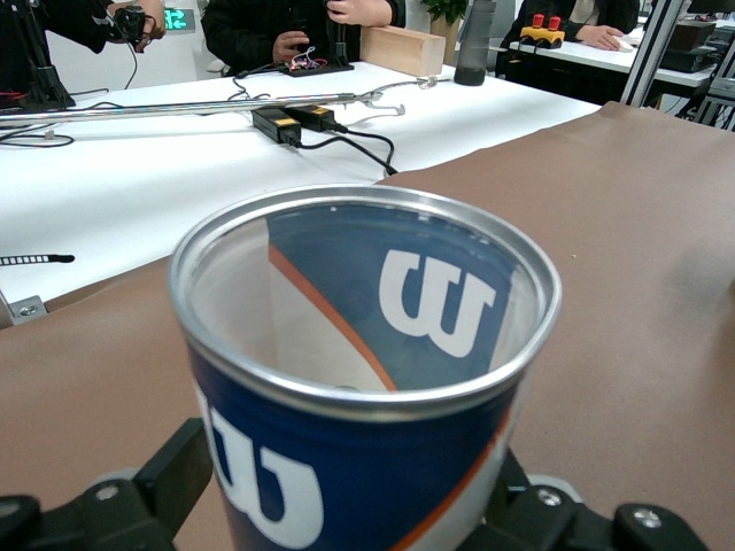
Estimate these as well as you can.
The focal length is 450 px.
| range the surface at column 528, row 192 to the can at column 355, row 458 | 606 millimetres |
| the surface at column 597, row 284 z distance from camera | 455 millimetres |
| camera distance the surface at column 528, row 192 minus the surface at column 78, row 358 | 298 millimetres |
| camera depth of the can at column 355, row 458 | 85 millimetres |
| line length the surface at column 597, row 284 to the surface at column 327, row 57 | 1032 millimetres |
| the surface at column 24, row 239 distance from lens | 465 millimetres |
| dist the surface at column 78, row 358 to the surface at column 24, row 239 | 227 millimetres |
| closer: the surface at column 371, row 354 or the surface at column 618, row 105 | the surface at column 371, row 354 |
